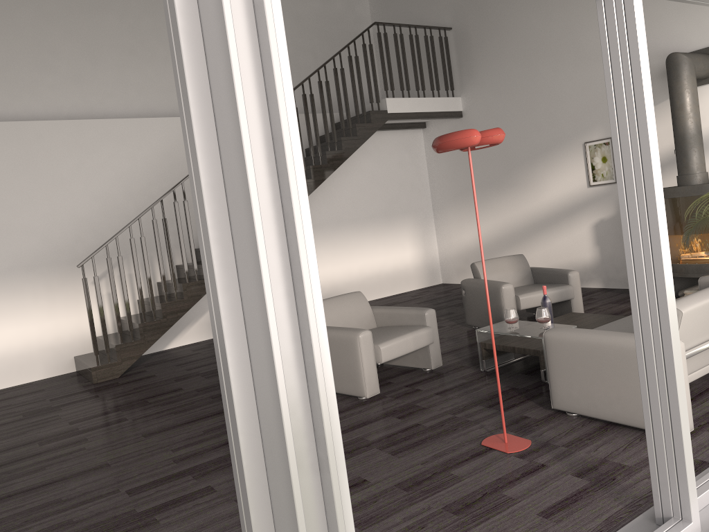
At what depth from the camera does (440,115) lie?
944cm

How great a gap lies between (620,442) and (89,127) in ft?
22.2

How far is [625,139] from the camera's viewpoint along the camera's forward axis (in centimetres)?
236

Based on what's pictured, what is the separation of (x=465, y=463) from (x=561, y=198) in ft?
19.2

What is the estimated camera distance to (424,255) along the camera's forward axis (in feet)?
34.3

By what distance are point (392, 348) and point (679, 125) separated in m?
4.01

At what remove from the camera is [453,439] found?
3.69 metres

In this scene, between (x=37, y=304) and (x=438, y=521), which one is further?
(x=37, y=304)

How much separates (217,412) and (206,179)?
12.7 ft

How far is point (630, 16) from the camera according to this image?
228cm

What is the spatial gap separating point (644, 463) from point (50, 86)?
8.20 metres

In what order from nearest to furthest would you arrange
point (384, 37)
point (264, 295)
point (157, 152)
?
1. point (264, 295)
2. point (157, 152)
3. point (384, 37)

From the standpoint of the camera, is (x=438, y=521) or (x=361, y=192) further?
(x=361, y=192)

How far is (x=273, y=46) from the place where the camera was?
136cm

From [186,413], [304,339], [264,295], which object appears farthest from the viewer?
[186,413]

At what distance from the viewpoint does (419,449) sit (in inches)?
142

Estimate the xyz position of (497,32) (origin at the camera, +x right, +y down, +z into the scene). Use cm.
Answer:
(208, -305, 891)

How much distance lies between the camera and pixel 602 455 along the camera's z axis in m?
3.21

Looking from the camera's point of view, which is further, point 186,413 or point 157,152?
point 157,152

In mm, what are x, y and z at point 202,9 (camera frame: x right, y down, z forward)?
(-343, -526, 1385)

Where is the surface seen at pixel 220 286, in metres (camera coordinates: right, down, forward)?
(-0.31, 0.10, 1.41)

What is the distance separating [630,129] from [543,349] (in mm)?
2462

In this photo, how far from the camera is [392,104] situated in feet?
29.3
